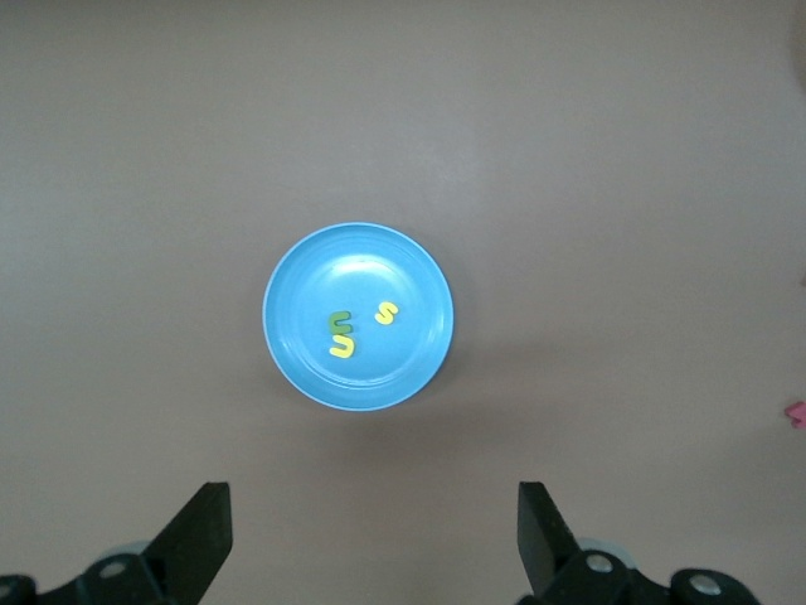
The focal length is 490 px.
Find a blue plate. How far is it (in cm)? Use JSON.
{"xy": [368, 359], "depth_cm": 52.9}
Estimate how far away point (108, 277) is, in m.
0.535
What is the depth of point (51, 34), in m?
0.509
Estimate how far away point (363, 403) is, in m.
0.521
